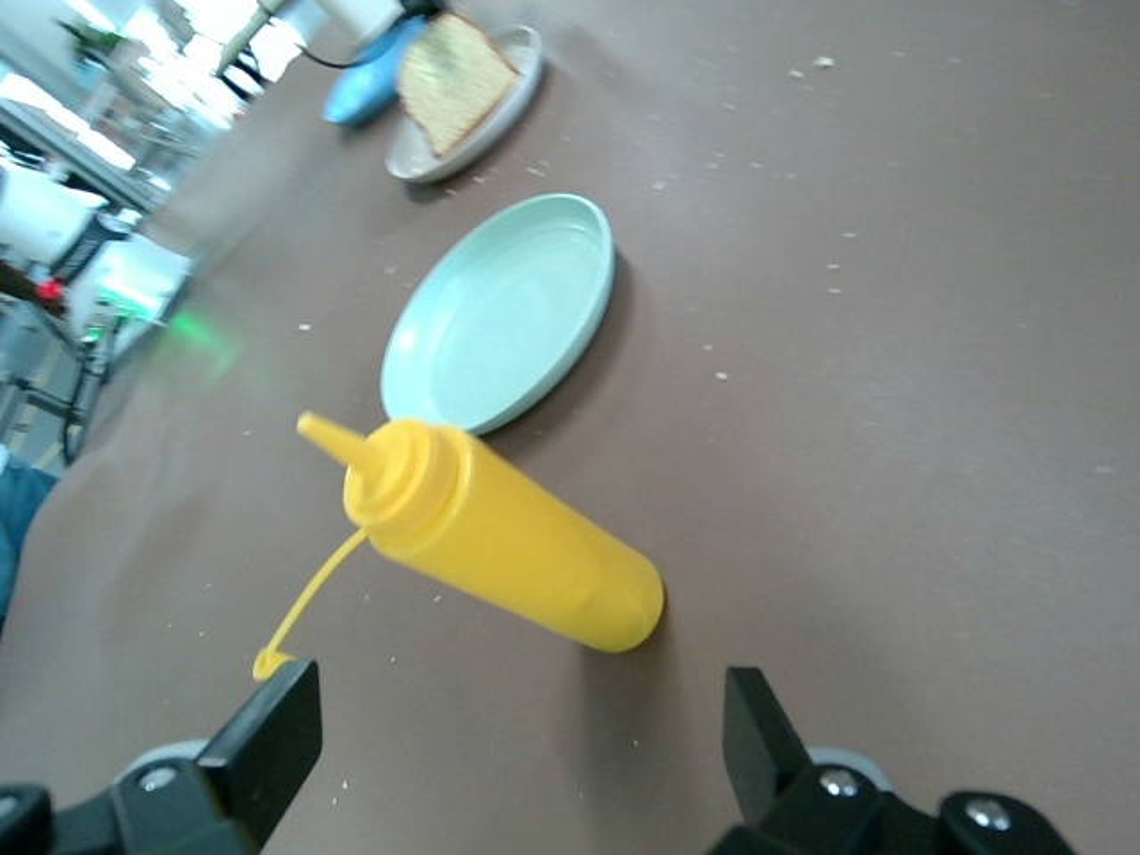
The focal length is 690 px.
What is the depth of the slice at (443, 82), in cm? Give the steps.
Actual size ≈ 10.8 cm
Opposite edges: (410, 116), (488, 38)
Size in the image = √((488 - 410)² + (116 - 38)²) = 110 px
Distance = focal length · actual size / size in the image = 690 · 10.8 / 110 = 67.7 cm
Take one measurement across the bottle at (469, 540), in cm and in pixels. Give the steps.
Actual size ≈ 4.7 cm
Opposite edges: (450, 585), (505, 460)
Size in the image = √((505 - 450)² + (585 - 460)²) = 137 px
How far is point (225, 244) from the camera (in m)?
1.065
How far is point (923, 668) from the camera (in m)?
0.236
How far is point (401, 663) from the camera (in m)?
0.387
